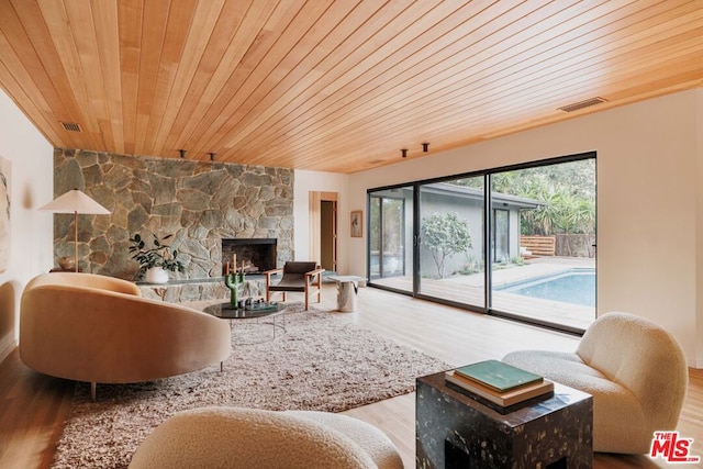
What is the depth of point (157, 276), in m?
5.996
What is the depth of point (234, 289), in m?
3.809
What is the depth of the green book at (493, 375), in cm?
143.9
